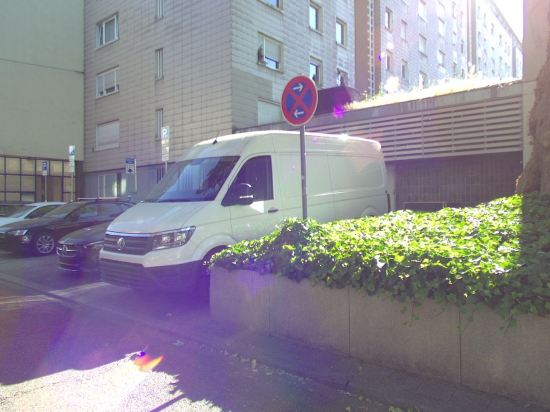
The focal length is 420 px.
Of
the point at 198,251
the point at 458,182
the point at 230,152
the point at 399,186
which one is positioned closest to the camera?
the point at 198,251

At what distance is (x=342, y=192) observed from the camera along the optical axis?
27.7 feet

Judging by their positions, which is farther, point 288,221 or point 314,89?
point 288,221

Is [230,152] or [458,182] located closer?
[230,152]

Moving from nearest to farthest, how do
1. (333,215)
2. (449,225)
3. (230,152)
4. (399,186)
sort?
(449,225) → (230,152) → (333,215) → (399,186)

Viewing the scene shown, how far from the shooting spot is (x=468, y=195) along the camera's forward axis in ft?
39.8

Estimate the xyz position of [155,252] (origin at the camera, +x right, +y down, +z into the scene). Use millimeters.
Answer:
(-1550, 586, 5487)

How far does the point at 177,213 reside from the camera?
5.72 metres

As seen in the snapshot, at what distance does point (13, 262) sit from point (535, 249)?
1105 cm

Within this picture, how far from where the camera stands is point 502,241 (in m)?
4.01

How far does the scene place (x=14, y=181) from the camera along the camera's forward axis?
71.0ft

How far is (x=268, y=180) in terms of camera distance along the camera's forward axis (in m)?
7.10

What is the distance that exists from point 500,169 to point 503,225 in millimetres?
8214

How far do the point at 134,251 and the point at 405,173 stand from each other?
9.79 meters

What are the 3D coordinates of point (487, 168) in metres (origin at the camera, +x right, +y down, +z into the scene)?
(5.85, -1.03, 11.87)

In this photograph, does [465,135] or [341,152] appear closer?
[341,152]

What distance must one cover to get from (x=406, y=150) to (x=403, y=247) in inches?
355

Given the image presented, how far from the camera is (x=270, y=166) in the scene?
6623 mm

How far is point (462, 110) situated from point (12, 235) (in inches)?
488

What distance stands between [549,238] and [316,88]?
9.07 ft

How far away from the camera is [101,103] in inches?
899

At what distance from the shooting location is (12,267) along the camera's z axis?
974cm

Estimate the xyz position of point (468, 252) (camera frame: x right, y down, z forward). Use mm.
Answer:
(1604, 378, 3583)
